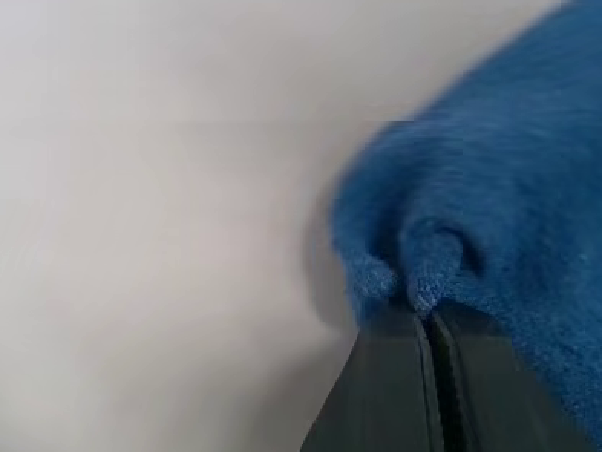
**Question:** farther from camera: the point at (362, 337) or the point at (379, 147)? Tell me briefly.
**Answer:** The point at (379, 147), I'd say.

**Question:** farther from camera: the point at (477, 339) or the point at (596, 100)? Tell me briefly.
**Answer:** The point at (596, 100), I'd say.

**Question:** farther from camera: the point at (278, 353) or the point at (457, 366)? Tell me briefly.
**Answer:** The point at (278, 353), I'd say.

